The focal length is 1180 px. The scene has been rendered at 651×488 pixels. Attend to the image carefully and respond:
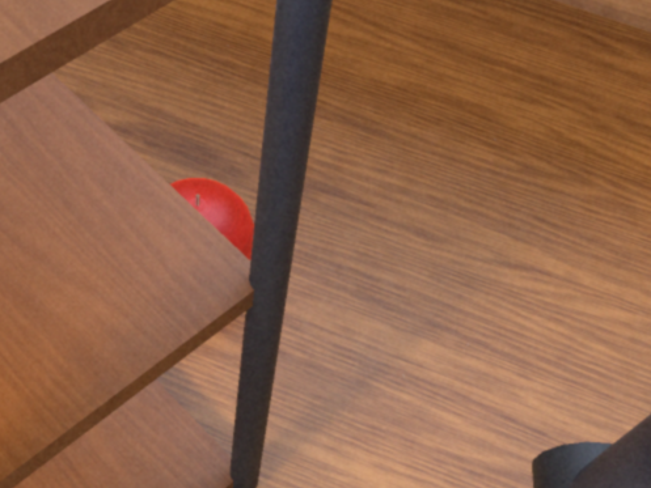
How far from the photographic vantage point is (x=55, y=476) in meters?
0.735

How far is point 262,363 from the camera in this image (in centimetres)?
60.9

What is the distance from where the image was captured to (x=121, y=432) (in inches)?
29.80

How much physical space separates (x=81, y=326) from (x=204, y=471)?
24.2 cm

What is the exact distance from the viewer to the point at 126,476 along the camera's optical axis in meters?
0.741

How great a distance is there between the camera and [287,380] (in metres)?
0.808

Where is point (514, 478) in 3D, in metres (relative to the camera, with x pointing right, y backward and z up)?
(0.124, -0.786, -0.155)

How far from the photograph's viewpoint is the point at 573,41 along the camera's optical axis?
101.6 centimetres

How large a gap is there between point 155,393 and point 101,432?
44 millimetres

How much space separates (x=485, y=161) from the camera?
0.933 m

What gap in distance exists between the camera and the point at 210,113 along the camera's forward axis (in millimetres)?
931

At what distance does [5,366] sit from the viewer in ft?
1.702

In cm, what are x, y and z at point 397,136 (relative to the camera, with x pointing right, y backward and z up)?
(5.7, -93.7, 8.5)

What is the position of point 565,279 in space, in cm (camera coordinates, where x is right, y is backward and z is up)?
(17.6, -87.9, -2.6)
